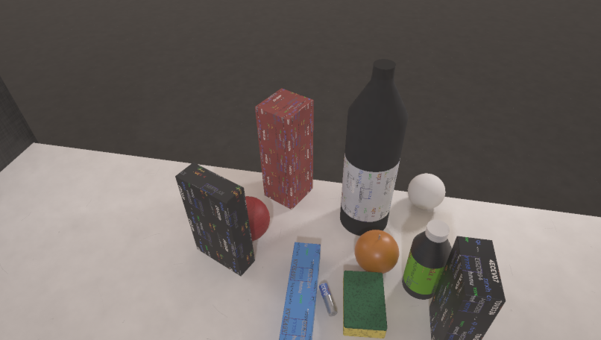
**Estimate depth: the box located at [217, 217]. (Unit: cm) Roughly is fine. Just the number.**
58

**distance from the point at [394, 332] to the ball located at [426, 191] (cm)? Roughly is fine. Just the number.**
26

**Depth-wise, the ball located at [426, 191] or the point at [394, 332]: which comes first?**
point at [394, 332]

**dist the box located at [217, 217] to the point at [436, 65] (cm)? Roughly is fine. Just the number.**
237

